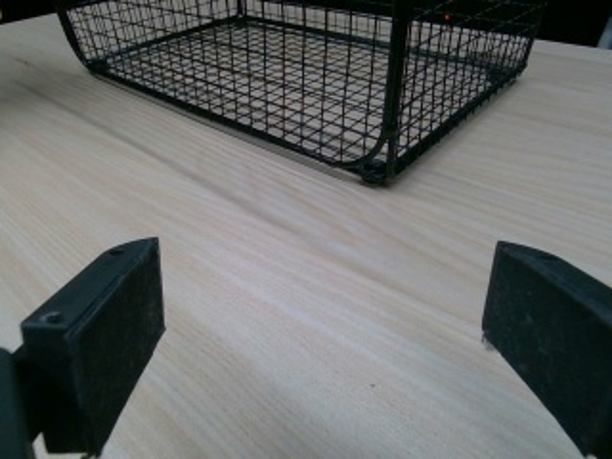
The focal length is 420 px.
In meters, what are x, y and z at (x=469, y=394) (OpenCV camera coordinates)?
(0.052, 0.053, 0.136)

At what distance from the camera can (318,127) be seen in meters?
0.28

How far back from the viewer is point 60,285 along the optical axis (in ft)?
0.56

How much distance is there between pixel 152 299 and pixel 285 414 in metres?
0.07

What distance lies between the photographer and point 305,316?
15.9 cm

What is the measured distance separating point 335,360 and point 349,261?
0.05 meters

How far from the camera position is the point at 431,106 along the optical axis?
0.971 feet

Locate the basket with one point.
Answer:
(308, 77)

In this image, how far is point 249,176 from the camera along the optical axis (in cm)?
23.4

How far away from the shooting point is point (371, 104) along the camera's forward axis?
0.30m

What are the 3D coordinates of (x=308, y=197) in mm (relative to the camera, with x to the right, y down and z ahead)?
(1, -16, 218)

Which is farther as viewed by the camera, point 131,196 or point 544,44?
point 544,44

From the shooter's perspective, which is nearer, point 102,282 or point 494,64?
point 102,282

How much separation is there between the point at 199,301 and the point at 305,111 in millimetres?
179

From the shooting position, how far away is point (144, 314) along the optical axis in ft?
0.25

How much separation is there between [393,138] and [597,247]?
101mm

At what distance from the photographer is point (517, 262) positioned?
0.267 ft

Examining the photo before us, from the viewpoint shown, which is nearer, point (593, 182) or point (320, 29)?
point (593, 182)
